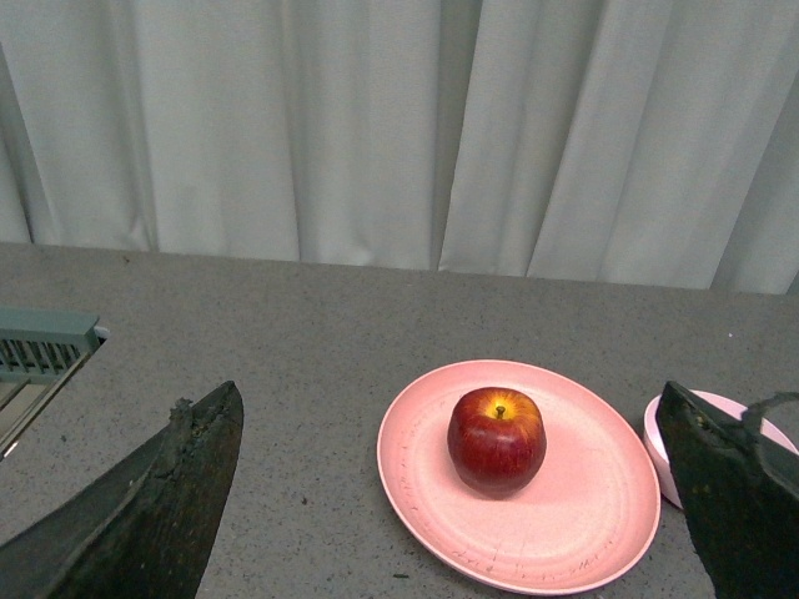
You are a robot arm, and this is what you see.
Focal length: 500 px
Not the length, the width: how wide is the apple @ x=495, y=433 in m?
Somewhere near 0.074m.
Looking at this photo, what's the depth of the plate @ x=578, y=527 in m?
It's 0.380m away.
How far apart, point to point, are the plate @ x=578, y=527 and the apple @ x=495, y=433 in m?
The distance is about 0.104m.
